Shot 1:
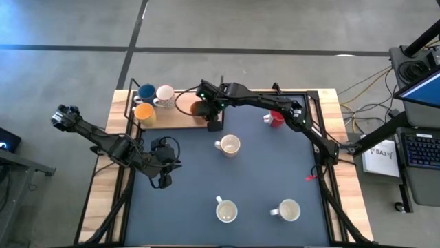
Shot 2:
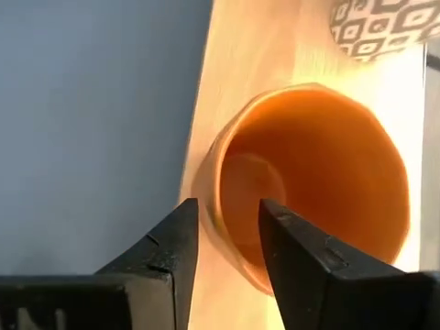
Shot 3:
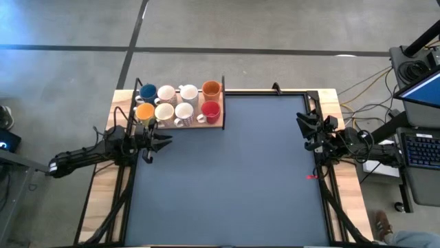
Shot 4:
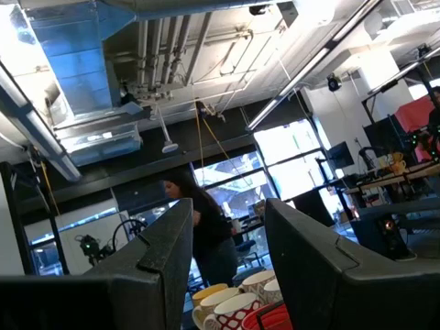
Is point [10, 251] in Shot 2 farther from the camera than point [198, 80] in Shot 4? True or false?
False
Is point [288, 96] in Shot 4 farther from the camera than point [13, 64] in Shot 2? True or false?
True
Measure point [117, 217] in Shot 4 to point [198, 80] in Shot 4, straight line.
2.034 meters
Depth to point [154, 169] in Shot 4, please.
4.193 meters
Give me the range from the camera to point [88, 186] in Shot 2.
0.233 meters
